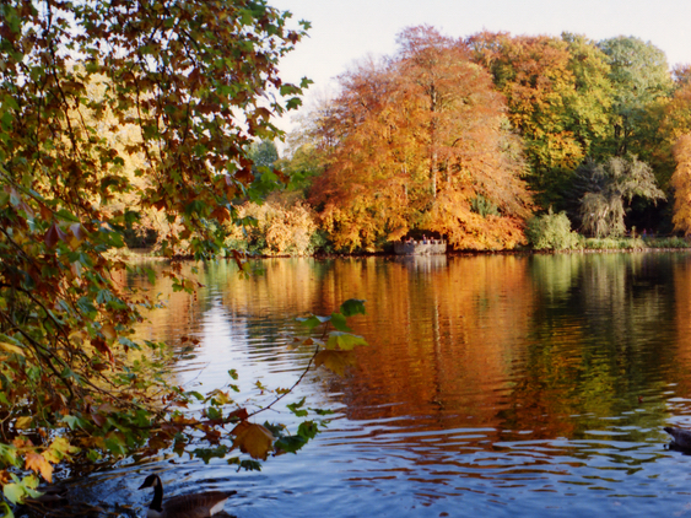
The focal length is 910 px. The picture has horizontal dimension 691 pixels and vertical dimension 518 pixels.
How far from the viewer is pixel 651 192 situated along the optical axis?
6239 centimetres

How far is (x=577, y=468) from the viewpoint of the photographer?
1016 centimetres

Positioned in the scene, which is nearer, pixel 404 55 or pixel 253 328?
pixel 253 328

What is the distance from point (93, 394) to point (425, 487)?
4.09m

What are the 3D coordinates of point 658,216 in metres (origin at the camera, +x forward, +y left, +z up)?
(69.20, -24.81, 3.37)

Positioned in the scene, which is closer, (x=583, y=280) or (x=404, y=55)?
(x=583, y=280)

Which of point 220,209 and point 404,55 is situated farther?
point 404,55

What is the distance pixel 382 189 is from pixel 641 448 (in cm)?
4833

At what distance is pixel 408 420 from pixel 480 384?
277 cm

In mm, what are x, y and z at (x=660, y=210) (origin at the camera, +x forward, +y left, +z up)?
(68210, -24653, 3801)

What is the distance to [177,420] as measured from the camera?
706 centimetres

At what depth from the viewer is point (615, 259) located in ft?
174

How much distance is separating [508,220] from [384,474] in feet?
170

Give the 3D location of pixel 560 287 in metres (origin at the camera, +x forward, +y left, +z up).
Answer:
(33.85, -8.20, -1.11)

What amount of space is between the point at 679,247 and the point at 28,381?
6295 cm

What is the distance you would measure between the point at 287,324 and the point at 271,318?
1.63 meters

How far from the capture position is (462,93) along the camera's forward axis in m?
57.5

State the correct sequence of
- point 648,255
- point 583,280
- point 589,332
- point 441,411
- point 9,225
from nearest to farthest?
point 9,225, point 441,411, point 589,332, point 583,280, point 648,255

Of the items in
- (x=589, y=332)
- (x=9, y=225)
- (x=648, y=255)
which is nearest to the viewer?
(x=9, y=225)

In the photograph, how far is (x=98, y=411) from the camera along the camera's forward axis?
715cm

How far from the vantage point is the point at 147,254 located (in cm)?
5763

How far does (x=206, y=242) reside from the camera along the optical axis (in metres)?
7.63

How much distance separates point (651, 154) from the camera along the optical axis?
66.8 metres
